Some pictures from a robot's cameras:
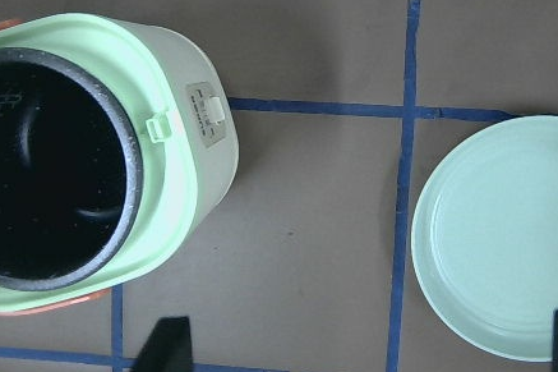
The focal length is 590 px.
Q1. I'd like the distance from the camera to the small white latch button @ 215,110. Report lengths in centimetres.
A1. 42.3 cm

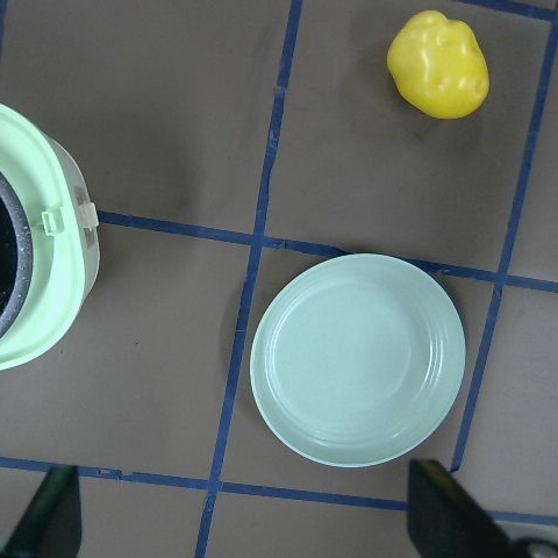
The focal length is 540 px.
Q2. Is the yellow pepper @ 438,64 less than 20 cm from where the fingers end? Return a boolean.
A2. False

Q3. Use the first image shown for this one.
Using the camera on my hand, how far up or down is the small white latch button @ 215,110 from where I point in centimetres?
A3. Up 3.4 cm

